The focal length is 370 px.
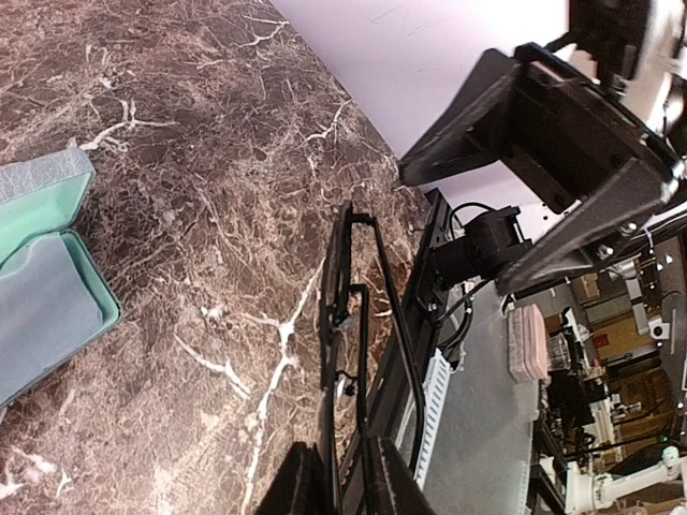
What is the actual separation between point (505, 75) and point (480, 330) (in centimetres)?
53.8

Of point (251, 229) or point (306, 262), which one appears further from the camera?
point (306, 262)

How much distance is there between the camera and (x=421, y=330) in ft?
1.500

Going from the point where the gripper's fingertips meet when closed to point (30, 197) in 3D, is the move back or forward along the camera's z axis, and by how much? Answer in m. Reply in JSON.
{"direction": "forward", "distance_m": 0.029}

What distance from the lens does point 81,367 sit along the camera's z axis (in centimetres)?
17.6

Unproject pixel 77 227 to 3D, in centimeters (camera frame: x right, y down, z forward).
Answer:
(-17.0, -2.0, 20.3)

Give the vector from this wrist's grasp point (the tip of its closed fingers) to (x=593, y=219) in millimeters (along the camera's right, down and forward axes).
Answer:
(94, -69, 21)

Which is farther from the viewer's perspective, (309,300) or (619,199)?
(309,300)

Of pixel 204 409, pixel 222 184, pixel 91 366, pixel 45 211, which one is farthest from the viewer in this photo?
pixel 222 184

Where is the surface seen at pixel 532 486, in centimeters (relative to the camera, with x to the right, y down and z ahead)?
(41.1, 47.2, 58.7)

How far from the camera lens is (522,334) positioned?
68.0 centimetres

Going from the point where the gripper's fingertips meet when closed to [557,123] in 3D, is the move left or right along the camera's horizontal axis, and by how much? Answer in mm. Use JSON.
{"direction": "right", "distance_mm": 103}

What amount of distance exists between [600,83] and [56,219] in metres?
0.301

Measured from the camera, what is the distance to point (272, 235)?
1.094 ft

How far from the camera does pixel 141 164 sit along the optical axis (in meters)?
0.255

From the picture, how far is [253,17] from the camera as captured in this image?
45.5 centimetres

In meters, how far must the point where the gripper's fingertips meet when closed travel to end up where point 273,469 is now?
0.189

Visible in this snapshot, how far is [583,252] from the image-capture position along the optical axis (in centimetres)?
14.5

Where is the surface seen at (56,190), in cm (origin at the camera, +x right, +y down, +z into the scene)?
(-12.8, -3.2, 13.5)

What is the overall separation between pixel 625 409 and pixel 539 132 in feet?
17.883

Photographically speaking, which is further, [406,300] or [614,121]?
[406,300]

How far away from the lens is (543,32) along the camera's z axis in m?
0.454

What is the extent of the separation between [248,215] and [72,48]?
229 millimetres

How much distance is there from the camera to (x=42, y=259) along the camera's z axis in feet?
0.516

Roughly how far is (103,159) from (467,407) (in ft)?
1.723

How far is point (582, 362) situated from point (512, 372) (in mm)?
3237

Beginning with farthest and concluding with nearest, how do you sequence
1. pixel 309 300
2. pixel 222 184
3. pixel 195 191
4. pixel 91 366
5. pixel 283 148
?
pixel 283 148 → pixel 309 300 → pixel 222 184 → pixel 195 191 → pixel 91 366
